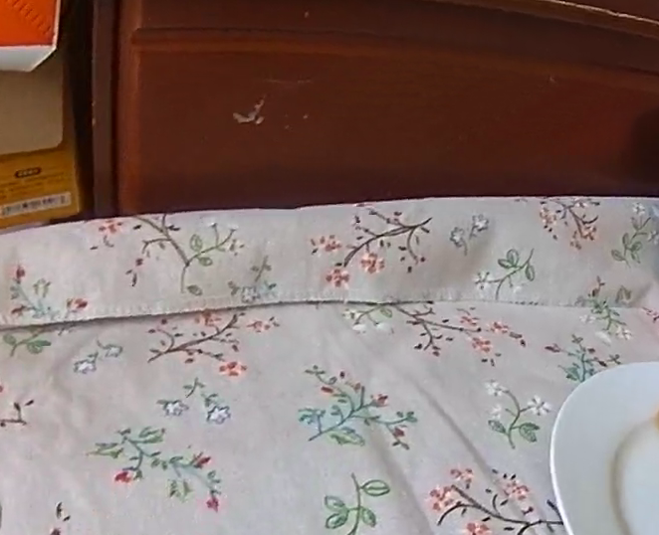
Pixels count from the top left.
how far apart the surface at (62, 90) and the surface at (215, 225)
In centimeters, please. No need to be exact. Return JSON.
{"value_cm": 17}
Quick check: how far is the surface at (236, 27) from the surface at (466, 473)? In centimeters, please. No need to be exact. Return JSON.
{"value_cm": 22}
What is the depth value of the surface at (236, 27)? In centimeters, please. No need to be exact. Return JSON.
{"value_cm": 33}
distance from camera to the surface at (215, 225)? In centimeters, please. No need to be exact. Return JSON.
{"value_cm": 35}
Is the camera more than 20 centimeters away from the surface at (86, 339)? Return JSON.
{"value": true}
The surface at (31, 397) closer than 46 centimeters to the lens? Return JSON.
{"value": true}
